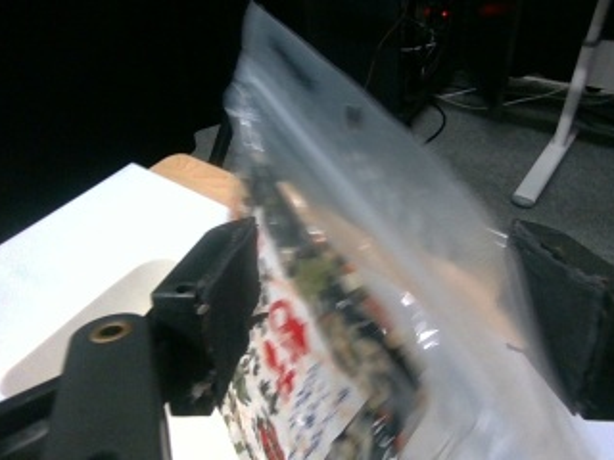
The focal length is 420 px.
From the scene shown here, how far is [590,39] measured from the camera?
1158 millimetres

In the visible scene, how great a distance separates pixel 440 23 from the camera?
1650mm

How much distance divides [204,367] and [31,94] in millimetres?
1250

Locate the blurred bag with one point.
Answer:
(346,288)

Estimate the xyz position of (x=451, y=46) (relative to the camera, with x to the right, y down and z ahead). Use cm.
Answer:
(61.5, -77.7, 171.7)

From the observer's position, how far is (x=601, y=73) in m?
1.236

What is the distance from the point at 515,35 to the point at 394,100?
445mm

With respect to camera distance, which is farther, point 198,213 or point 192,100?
point 192,100

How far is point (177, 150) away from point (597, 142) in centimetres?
152.0

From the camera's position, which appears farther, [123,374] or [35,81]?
[35,81]

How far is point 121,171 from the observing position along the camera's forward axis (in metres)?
0.572

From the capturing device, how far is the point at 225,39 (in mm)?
1375

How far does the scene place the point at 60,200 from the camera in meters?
1.239

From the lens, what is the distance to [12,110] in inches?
41.74

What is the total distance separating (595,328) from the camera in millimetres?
66

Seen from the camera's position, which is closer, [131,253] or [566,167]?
[131,253]

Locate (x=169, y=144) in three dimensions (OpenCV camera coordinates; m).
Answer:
(-0.462, -0.290, 1.454)

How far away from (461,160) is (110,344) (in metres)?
1.570
